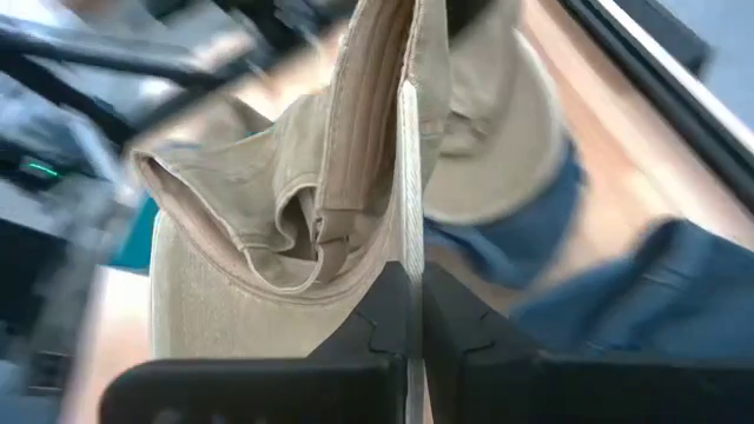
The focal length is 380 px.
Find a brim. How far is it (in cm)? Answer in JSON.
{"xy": [483, 184], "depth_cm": 34.5}
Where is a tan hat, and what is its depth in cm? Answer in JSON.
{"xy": [503, 143], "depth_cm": 34.0}
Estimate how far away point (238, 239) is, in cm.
19.2
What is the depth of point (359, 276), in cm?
16.7
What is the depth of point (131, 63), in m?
0.621
